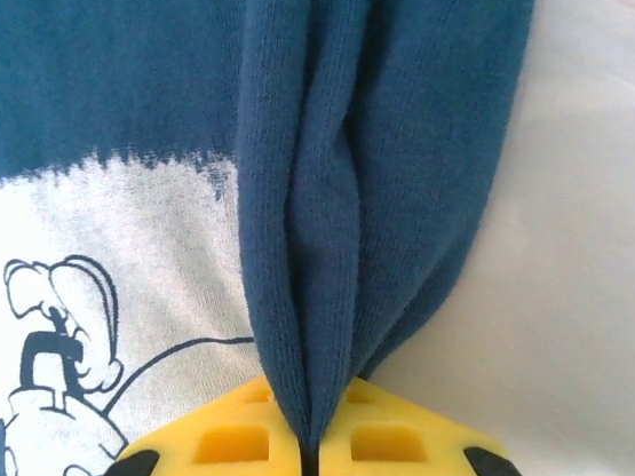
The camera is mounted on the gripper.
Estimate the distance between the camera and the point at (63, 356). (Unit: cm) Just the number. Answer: 12.2
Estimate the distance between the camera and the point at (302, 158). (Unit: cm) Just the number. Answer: 7.3
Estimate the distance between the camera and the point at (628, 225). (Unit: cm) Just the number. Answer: 7.5
